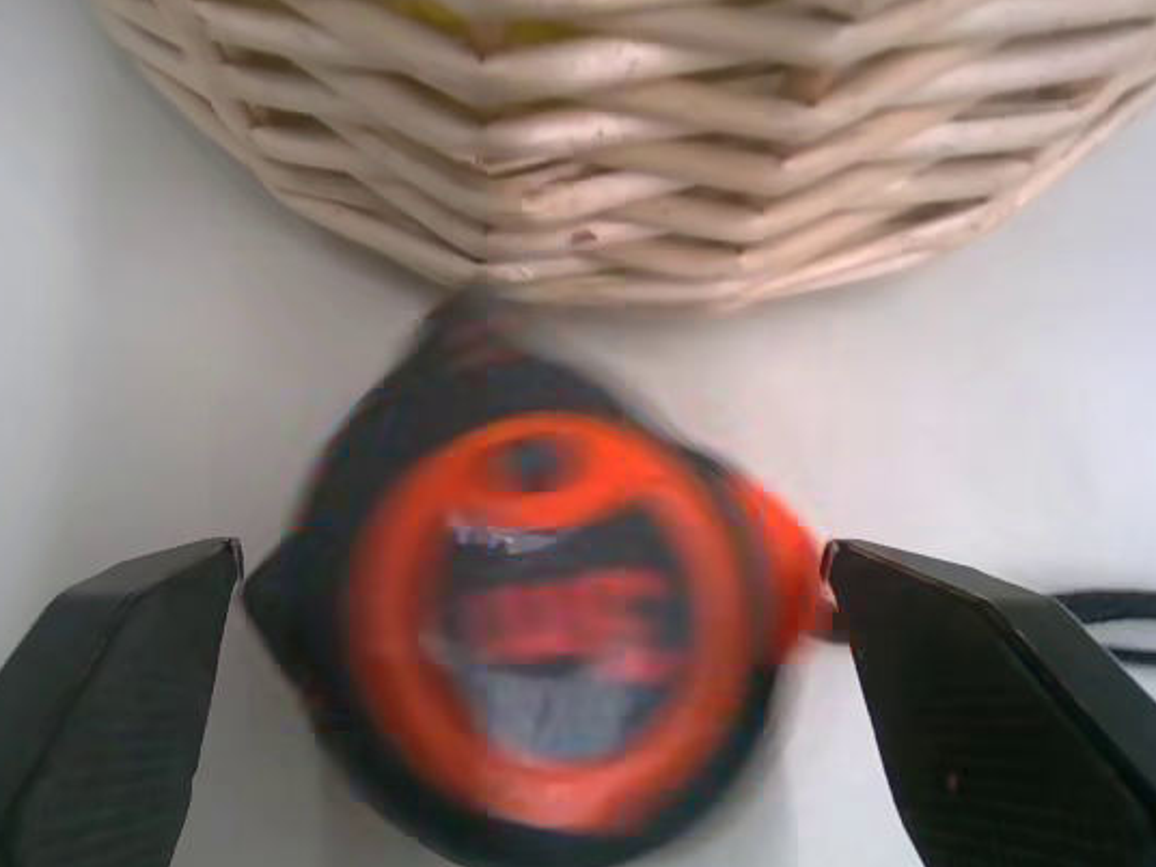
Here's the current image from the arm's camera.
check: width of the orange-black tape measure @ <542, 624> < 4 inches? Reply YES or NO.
YES
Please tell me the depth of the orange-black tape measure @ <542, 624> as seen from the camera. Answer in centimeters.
The camera is 7.7 centimeters from the orange-black tape measure @ <542, 624>.
